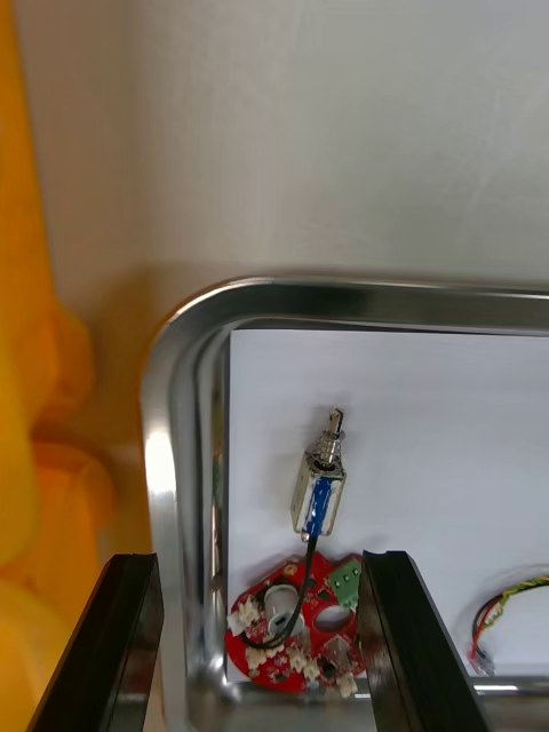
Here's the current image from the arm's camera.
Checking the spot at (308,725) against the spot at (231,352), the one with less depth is the spot at (231,352).
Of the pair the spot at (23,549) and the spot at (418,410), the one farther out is the spot at (418,410).
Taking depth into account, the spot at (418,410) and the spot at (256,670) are one hundred fifty-eight millimetres apart.
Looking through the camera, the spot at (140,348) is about one hundred sixty millimetres away.
